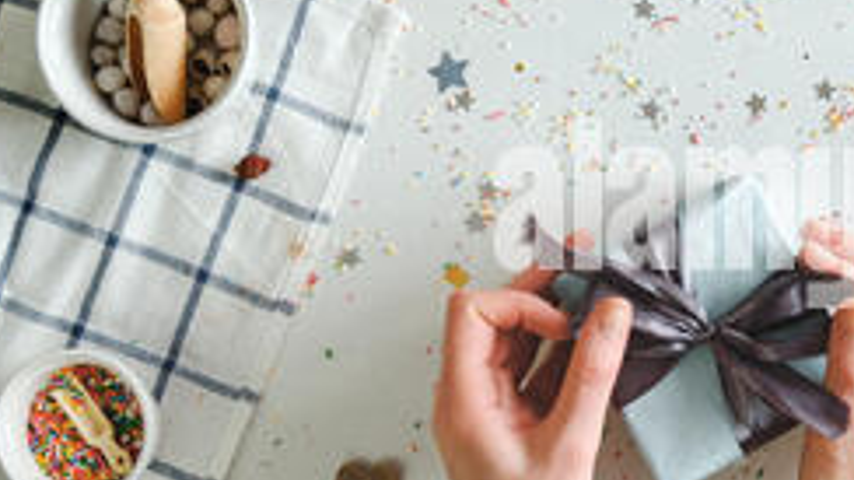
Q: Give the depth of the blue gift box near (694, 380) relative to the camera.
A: 34 inches.
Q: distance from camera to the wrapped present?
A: Roughly 34 inches.
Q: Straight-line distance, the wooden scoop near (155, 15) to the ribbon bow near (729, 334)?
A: approx 12 inches
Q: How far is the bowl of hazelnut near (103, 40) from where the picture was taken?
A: Approximately 35 inches.
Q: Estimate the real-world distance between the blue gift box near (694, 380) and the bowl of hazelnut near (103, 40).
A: My estimate is 13 inches.
